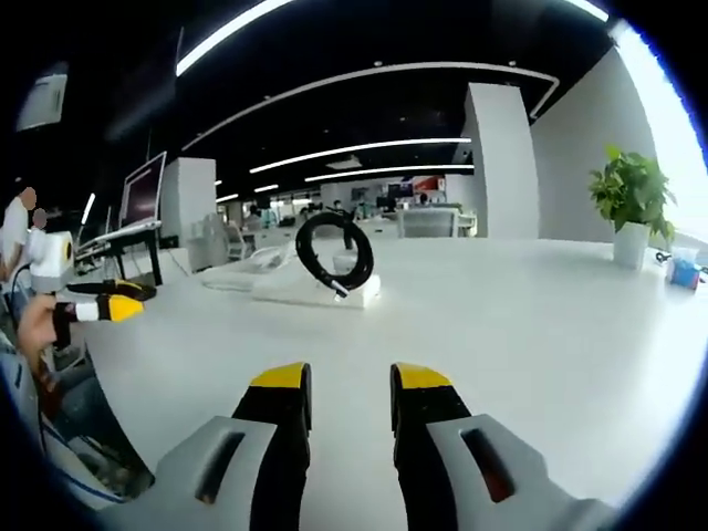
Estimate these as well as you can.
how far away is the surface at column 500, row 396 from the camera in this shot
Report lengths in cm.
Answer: 12.7
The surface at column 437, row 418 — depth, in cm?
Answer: 6.3
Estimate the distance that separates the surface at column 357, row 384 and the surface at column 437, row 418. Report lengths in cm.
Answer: 11.6
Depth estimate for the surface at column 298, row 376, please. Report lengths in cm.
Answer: 9.4
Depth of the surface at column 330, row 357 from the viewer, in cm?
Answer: 21.0
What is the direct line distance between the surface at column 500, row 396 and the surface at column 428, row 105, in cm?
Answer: 393.4
